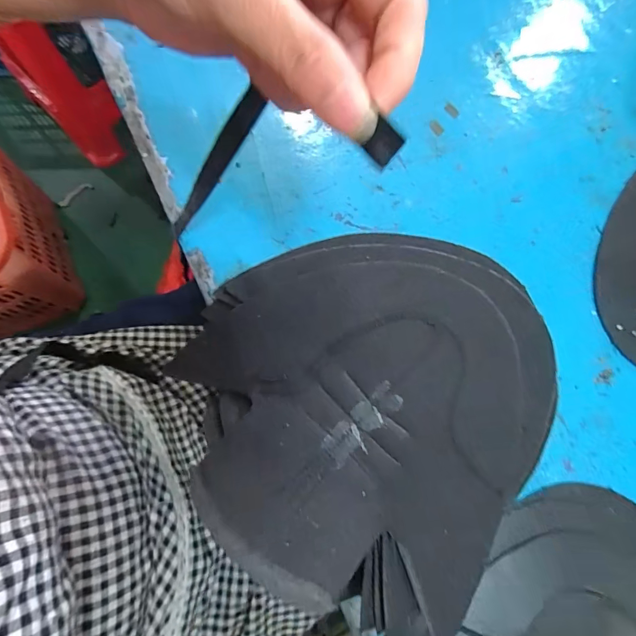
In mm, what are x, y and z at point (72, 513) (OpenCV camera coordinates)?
(-158, 127, 257)

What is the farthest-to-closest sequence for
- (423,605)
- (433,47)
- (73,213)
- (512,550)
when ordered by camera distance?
(73,213)
(433,47)
(512,550)
(423,605)

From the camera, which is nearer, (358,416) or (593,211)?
(358,416)

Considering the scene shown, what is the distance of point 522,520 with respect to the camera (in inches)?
10.10

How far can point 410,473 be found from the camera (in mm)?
204

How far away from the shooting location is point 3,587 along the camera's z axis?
0.578 feet

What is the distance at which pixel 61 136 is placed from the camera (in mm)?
1251

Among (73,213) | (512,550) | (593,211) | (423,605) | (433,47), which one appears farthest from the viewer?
(73,213)

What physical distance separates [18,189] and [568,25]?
112.9 cm

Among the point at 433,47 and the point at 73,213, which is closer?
the point at 433,47

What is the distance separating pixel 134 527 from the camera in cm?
28.3

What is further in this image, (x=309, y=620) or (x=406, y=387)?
(x=309, y=620)

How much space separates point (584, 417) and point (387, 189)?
220mm

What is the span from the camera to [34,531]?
8.01 inches

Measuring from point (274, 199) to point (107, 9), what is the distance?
17.2cm

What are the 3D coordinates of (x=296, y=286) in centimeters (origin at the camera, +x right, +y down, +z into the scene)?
(-1.2, -1.8, 23.5)

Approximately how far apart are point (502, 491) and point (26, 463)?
25.9 cm

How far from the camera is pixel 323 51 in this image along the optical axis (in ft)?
0.396

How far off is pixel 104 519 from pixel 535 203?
0.389 metres

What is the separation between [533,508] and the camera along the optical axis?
259 mm

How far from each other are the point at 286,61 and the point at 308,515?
0.178 meters

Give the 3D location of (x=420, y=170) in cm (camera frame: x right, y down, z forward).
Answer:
(8.2, -11.8, 32.8)

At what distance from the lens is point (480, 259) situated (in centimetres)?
24.2
